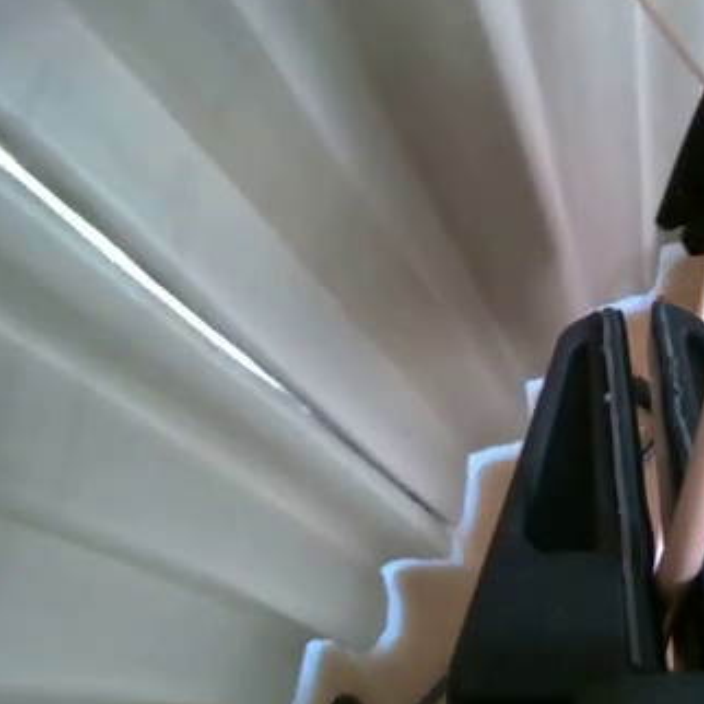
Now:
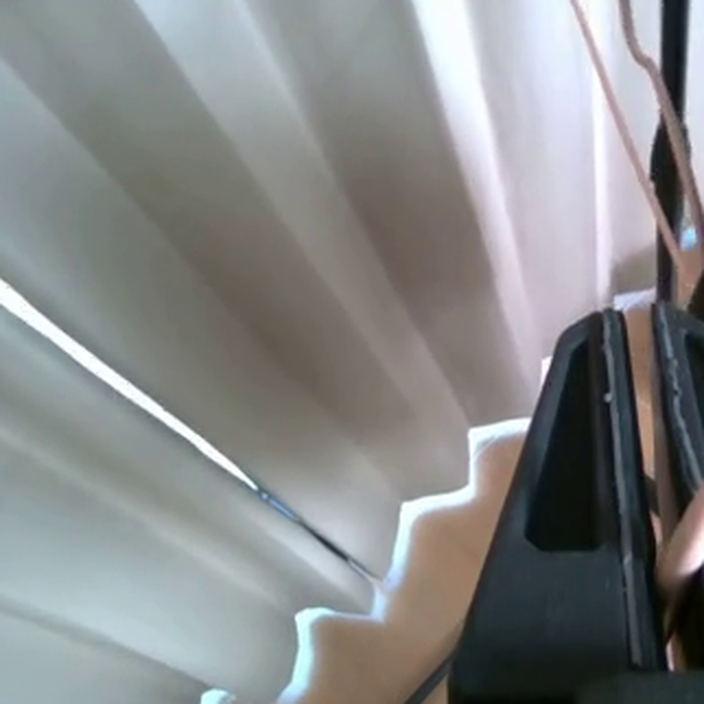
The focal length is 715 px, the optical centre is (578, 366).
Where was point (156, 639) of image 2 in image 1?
[256, 580]
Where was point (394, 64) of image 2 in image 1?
[450, 35]
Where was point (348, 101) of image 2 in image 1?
[409, 73]
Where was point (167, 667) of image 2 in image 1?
[270, 611]
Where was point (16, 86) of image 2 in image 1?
[127, 81]
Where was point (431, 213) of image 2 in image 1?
[487, 175]
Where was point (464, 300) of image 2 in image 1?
[519, 258]
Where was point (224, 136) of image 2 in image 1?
[300, 114]
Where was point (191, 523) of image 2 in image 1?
[282, 474]
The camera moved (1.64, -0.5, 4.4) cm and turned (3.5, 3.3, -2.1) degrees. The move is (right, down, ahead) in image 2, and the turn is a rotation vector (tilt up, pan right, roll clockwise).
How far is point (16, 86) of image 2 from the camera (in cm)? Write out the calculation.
In image 1: (127, 81)
Lens distortion: small
With the camera's turn undone = (127, 81) rotated by (-3.5, -3.3, 2.1) degrees = (89, 104)
Shift in x = 89 − 16 = 73 px
Pixels from centre = 89 − 578 = -489 px
Depth = (focal length × move right − pixels from centre × move ahead) ÷ shift = (715 × 1.64 − (-489) × 4.4) ÷ 73 = (1172.6 − (-2151.6)) ÷ 73 = 3324.2 ÷ 73 = 45.5 cm
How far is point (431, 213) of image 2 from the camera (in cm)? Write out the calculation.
In image 1: (487, 175)
Lens distortion: small
With the camera's turn undone = (487, 175) rotated by (-3.5, -3.3, 2.1) degrees = (453, 216)
Shift in x = 453 − 431 = 22 px
Pixels from centre = 453 − 578 = -125 px
Depth = (focal length × move right − pixels from centre × move ahead) ÷ shift = (715 × 1.64 − (-125) × 4.4) ÷ 22 = (1172.6 − (-550)) ÷ 22 = 1722.6 ÷ 22 = 78.3 cm
